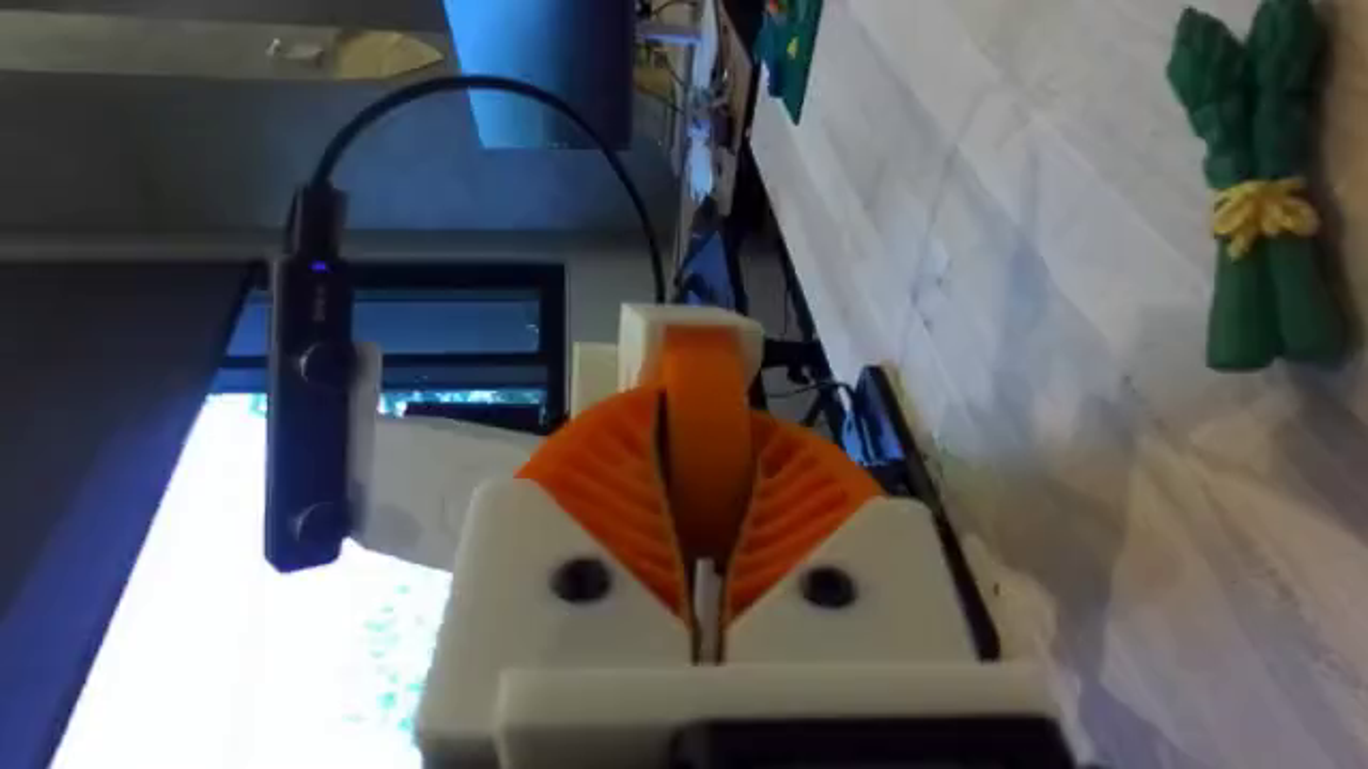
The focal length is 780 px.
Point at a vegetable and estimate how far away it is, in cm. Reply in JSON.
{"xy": [1260, 195], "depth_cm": 19.5}
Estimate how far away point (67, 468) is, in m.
2.65
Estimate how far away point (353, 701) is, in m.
2.40
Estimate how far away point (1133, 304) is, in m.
0.27
